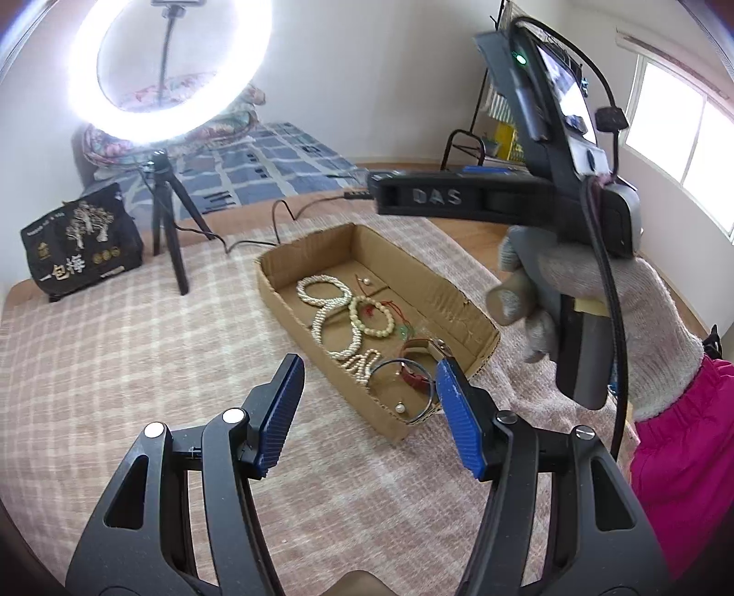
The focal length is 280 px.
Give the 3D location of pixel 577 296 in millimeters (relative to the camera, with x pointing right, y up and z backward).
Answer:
(94, -3, -101)

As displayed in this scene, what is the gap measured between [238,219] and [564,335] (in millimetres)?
530

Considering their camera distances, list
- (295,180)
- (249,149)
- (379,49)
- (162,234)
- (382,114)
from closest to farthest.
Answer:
(162,234), (295,180), (249,149), (379,49), (382,114)

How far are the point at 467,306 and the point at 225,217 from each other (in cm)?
45.7

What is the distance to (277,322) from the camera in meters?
0.332

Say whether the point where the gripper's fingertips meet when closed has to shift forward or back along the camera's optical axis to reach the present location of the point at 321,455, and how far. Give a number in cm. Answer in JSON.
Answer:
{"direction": "forward", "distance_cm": 9.5}

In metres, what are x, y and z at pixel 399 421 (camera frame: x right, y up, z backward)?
(0.025, -0.103, -0.203)

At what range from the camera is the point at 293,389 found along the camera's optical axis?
0.103 m

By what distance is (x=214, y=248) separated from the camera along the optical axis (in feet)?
1.370

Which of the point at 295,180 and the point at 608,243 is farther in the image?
the point at 295,180

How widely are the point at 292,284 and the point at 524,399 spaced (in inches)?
13.44

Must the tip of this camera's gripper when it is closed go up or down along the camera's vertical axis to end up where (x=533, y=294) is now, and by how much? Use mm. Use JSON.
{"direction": "up", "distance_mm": 32}

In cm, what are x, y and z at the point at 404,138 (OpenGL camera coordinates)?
(26.4, 109.0, -182.5)

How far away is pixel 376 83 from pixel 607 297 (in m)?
1.868

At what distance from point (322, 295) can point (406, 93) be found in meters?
1.822

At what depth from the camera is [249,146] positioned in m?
0.907

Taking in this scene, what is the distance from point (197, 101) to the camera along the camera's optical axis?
0.238 meters

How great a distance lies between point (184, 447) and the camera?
63 mm

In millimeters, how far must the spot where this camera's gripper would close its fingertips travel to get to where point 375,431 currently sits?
160

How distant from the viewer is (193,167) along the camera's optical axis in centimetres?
73.2

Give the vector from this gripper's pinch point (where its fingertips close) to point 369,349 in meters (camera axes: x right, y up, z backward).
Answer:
(0.002, -0.034, -0.190)

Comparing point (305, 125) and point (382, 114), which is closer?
point (305, 125)

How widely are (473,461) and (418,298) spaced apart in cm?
31.5

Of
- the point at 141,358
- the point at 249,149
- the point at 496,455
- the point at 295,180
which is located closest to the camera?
the point at 496,455

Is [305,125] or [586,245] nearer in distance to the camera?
[586,245]

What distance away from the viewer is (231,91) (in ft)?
0.824

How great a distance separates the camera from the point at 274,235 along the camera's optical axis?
1.531 ft
